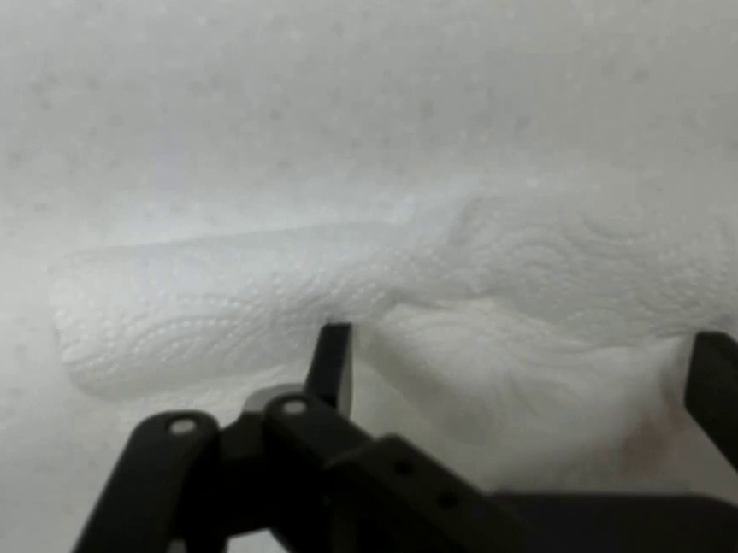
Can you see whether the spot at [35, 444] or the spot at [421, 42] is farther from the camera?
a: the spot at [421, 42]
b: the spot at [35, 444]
b
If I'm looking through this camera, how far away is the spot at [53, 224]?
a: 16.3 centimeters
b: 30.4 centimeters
a
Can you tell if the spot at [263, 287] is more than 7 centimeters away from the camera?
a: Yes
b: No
a
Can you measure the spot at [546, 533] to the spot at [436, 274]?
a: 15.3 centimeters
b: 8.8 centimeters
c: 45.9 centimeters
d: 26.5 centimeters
b
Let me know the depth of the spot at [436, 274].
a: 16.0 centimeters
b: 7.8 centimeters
a
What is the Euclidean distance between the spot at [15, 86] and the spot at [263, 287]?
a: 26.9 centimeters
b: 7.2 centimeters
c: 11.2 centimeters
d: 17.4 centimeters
b
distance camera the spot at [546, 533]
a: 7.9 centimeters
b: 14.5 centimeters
a
